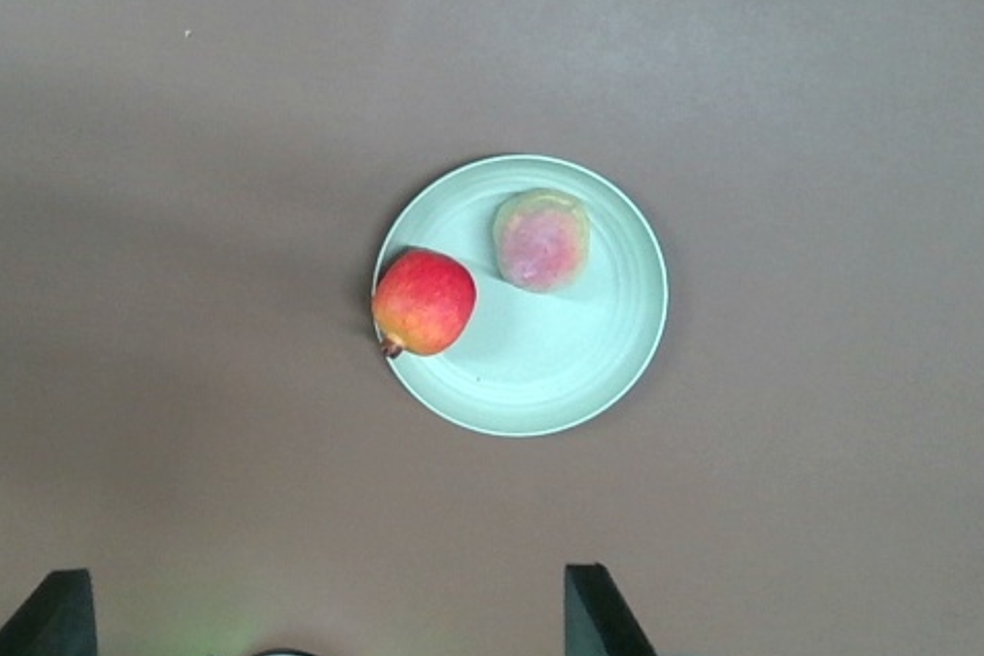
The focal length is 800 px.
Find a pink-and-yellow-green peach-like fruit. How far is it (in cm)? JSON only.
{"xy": [539, 230], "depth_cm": 56.2}
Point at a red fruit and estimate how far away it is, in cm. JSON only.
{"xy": [425, 296], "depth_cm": 57.2}
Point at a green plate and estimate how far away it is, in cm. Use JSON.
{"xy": [539, 364], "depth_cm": 64.6}
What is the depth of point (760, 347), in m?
0.63
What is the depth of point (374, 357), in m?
0.67
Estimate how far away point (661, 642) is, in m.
0.70
